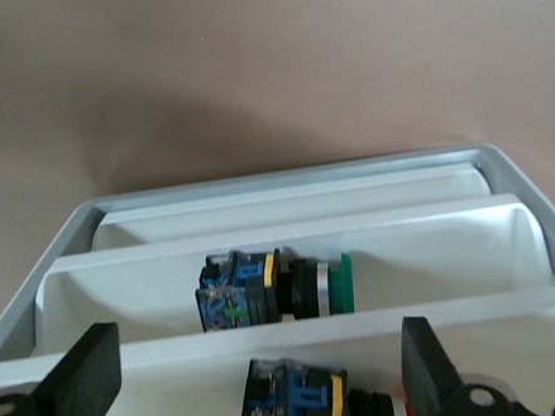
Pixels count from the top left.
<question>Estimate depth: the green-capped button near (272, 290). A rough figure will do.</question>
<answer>The range from the camera to the green-capped button near (272, 290) is 238 mm.</answer>
